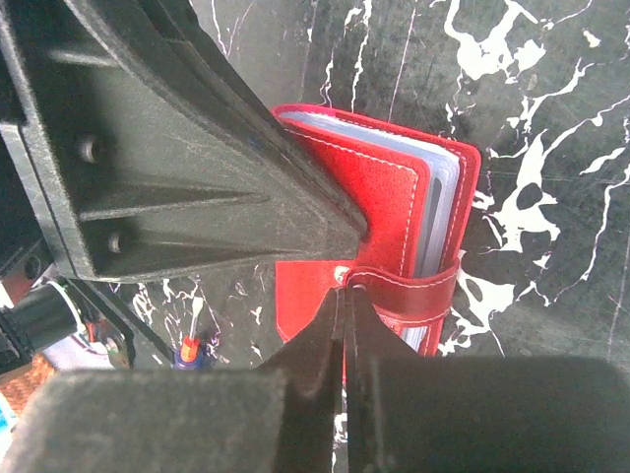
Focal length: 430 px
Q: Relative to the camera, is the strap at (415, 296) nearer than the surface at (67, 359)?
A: Yep.
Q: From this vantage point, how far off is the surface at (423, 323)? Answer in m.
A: Somewhere near 0.142 meters.
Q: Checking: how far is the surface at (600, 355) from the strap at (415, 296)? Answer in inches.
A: approx 2.6 inches
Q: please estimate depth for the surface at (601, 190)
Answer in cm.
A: It's about 11.4 centimeters away.
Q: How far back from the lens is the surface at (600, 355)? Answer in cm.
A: Looks like 13.3 centimeters.
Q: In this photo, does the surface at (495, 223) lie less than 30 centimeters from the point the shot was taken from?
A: Yep.
